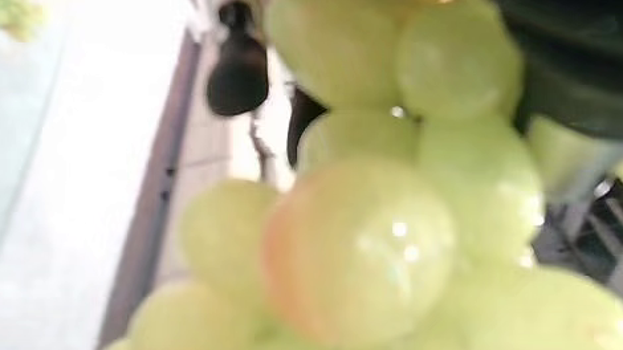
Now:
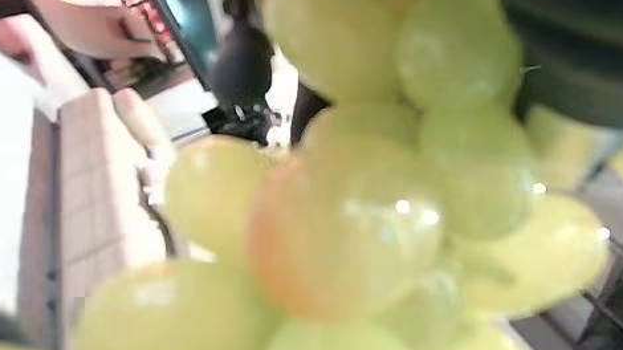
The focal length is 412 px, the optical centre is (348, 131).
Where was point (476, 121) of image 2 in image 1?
moved
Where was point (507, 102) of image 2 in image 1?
moved
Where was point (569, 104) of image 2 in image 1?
on the gripper
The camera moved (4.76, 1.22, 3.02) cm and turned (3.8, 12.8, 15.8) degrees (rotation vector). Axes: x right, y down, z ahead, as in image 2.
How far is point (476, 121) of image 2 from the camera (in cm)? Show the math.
Same point in image 1: it moved, so can't triangulate
Estimated depth ≈ 6.9 cm
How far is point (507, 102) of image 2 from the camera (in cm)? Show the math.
Same point in image 1: it moved, so can't triangulate
Estimated depth ≈ 7.0 cm
